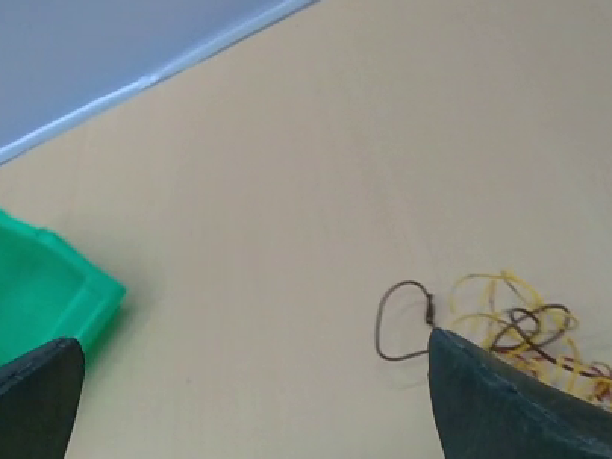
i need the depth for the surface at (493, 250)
0.361 m
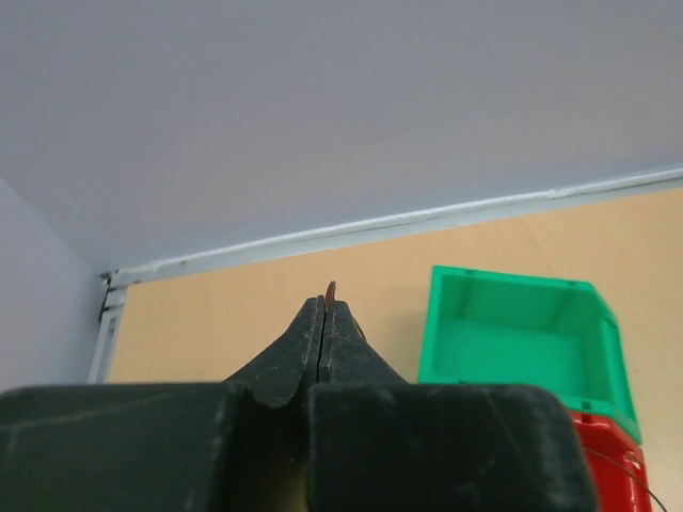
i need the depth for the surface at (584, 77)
0.436 m
